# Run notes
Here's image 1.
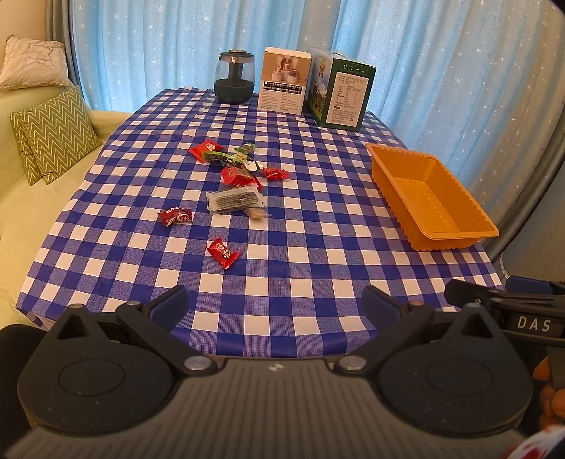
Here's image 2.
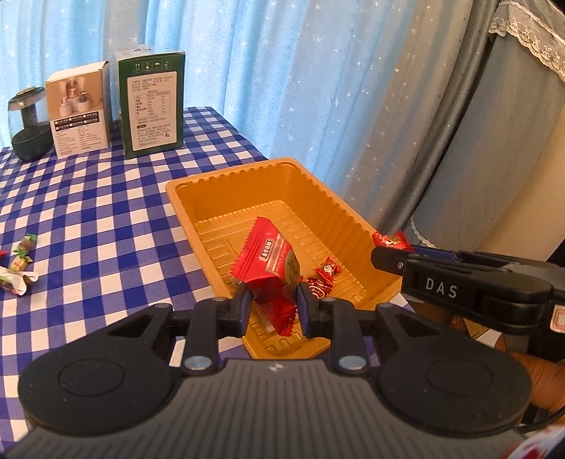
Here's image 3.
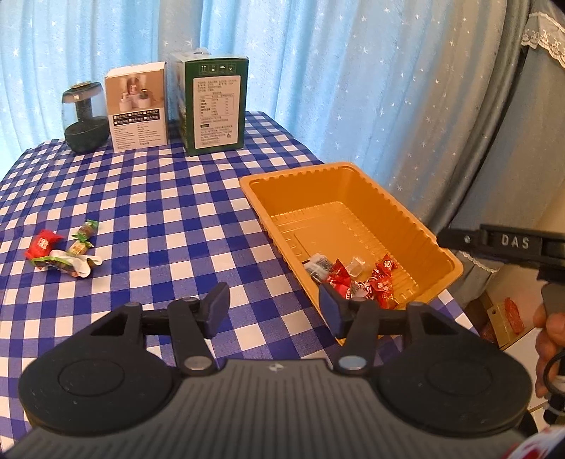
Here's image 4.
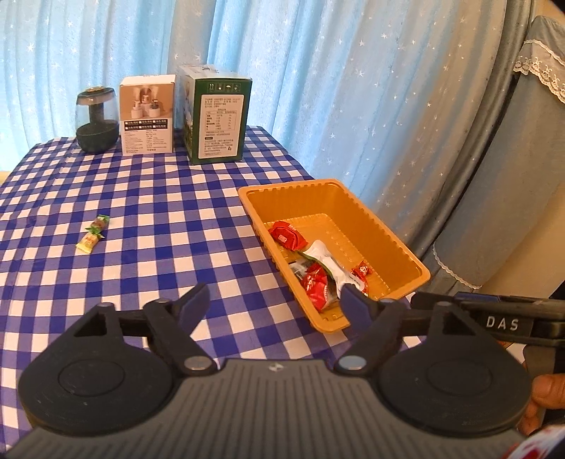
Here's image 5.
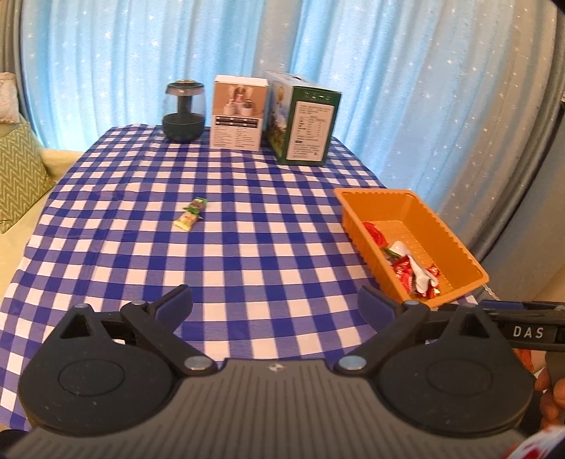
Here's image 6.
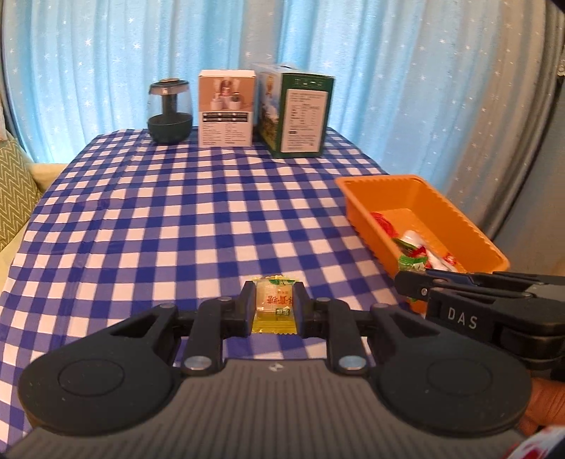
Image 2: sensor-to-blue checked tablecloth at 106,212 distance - 35.1 cm
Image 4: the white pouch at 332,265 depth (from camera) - 37.4 cm
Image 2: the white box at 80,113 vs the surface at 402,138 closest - the white box at 80,113
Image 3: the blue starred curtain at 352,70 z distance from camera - 74.5 cm
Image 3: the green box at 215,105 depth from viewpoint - 47.5 cm
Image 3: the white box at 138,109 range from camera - 47.9 cm
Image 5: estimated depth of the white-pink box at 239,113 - 62.3 cm
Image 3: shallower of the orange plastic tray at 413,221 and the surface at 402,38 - the orange plastic tray at 413,221
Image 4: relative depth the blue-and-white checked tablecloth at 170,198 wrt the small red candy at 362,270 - 7.7 cm
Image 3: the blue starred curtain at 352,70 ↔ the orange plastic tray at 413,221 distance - 64.7 cm
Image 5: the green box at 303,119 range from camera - 58.3 cm
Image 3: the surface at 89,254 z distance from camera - 30.9 cm
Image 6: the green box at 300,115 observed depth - 55.1 cm
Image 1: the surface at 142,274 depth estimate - 30.1 cm
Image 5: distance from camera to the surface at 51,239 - 33.4 cm
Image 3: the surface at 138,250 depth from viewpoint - 33.0 cm
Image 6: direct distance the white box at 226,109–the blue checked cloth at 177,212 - 30.3 cm
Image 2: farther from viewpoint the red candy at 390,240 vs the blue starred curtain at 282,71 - the blue starred curtain
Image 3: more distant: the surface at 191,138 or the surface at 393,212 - the surface at 191,138
